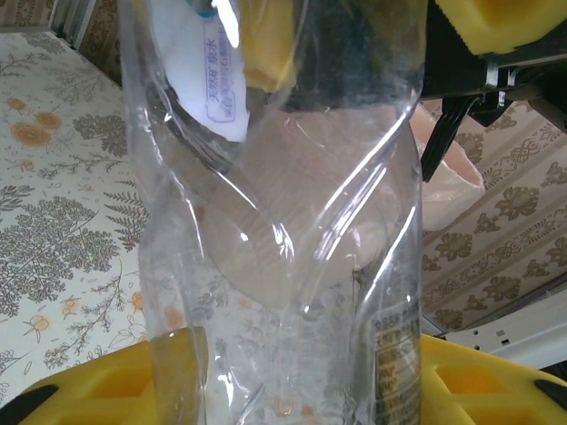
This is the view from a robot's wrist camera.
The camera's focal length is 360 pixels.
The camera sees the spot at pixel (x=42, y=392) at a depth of 6.2 centimeters.
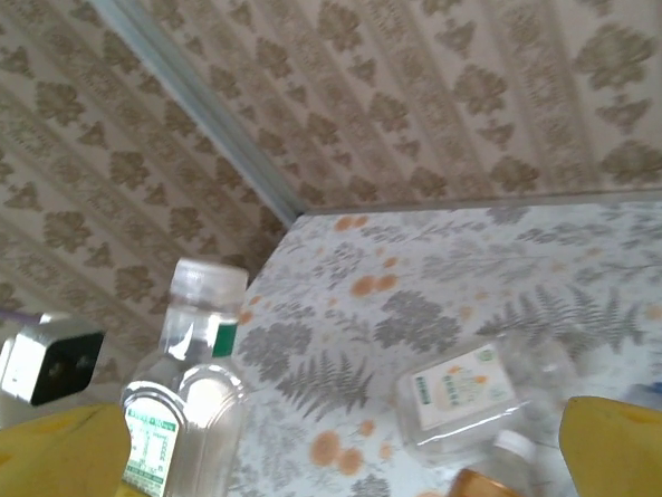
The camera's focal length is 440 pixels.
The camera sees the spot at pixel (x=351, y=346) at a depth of 58.3 centimeters.
